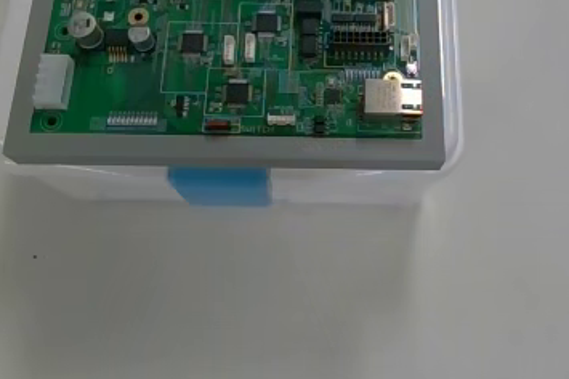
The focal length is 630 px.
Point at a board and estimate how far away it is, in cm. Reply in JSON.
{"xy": [337, 28], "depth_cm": 29.3}
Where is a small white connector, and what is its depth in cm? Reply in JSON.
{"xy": [55, 77], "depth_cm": 27.4}
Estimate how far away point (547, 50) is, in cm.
45.4
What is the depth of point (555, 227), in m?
0.412
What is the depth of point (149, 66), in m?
0.285
